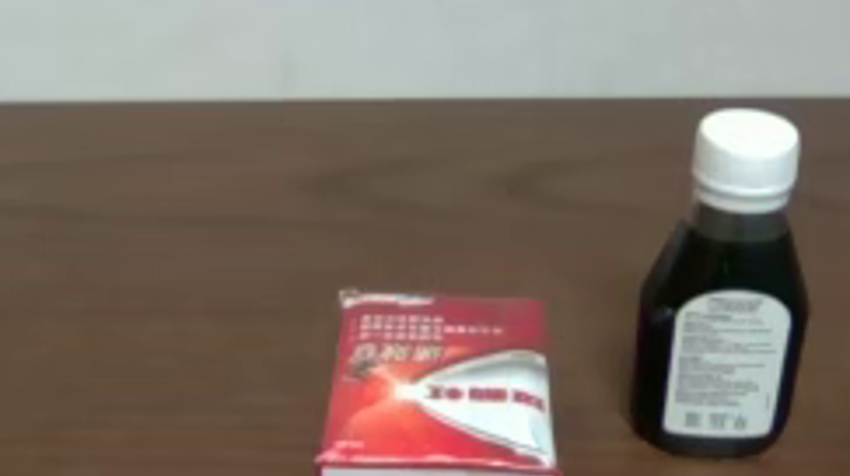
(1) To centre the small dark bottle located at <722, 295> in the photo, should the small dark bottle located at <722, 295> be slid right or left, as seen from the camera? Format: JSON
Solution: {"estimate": "left"}
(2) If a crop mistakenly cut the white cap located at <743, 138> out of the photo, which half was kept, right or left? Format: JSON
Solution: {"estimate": "left"}
